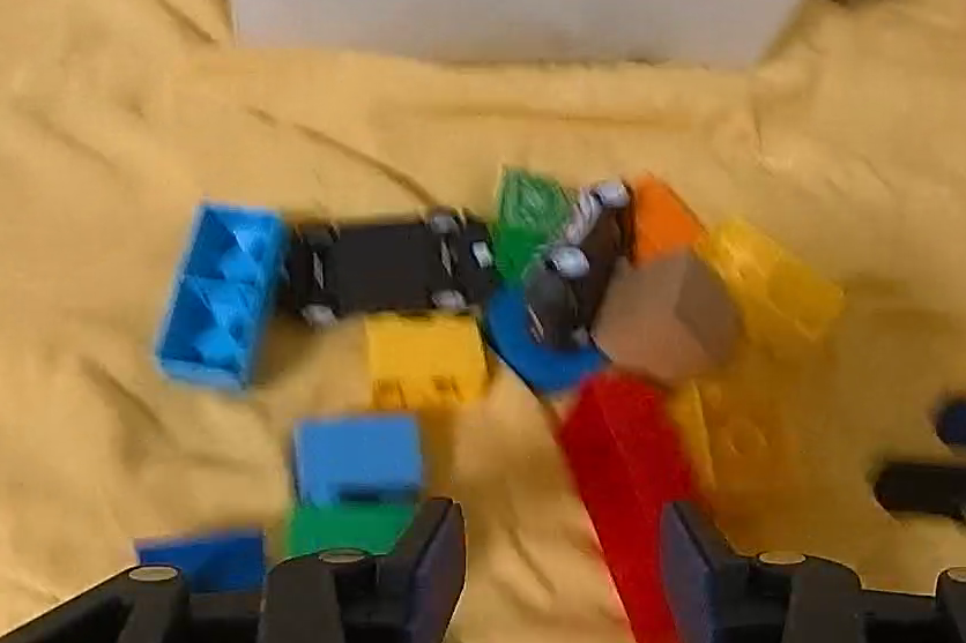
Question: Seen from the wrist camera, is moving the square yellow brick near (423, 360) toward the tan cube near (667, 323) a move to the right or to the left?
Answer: right

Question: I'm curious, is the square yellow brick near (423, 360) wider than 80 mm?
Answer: no

